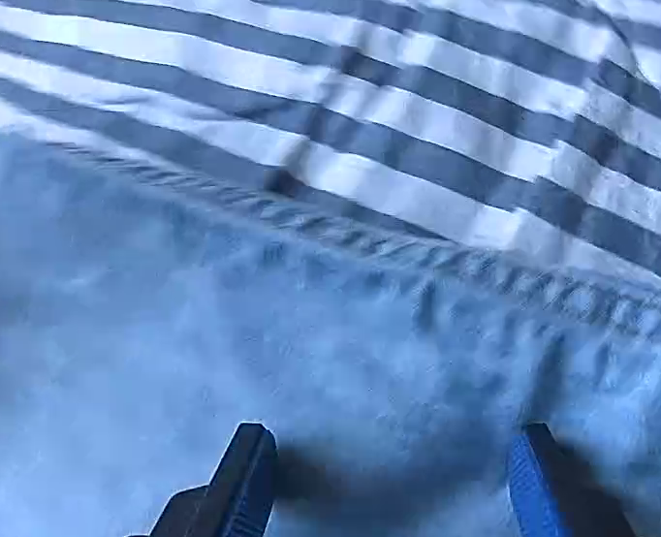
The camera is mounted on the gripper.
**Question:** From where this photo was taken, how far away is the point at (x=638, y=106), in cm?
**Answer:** 13 cm

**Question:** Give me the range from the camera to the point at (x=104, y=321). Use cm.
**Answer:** 13 cm

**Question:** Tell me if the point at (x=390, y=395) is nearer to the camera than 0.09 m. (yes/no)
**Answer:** no

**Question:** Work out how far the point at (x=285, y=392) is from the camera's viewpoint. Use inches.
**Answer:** 5 in

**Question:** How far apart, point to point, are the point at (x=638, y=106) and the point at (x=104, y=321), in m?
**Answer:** 0.14 m

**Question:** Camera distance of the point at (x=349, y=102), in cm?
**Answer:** 15 cm

